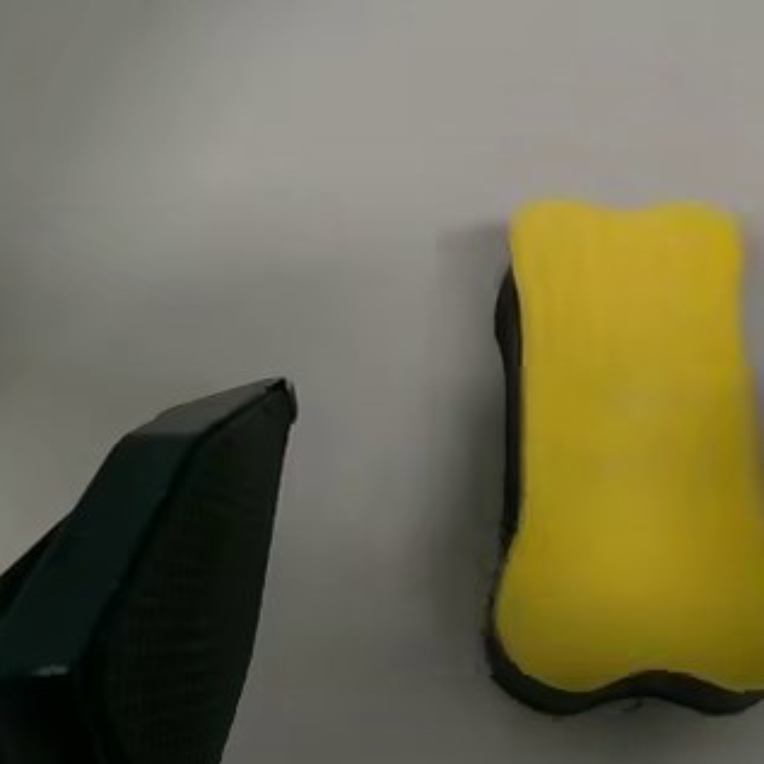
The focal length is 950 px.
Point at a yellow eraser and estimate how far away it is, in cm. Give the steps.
Location: (647, 447)
Edge pixels: (650, 208), (650, 695)
Size in pixels = 695 − 208 = 487 px
Actual size ≈ 7.0 cm
Distance = focal length × actual size / size in pixels = 950 × 7.0 / 487 = 13.7 cm
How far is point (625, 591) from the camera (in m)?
0.115
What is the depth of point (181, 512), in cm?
7.2
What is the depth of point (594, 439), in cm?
12.6
